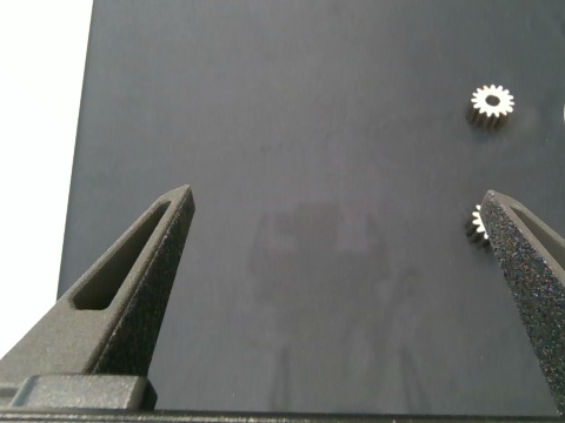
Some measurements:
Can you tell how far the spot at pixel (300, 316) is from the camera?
Around 13.6 in.

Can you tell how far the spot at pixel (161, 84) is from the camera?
Around 19.2 in.

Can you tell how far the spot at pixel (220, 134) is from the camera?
Around 17.4 in.

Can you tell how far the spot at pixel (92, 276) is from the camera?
Around 3.4 in.

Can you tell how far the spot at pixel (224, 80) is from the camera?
Around 18.8 in.

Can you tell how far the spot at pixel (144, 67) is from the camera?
Around 19.9 in.

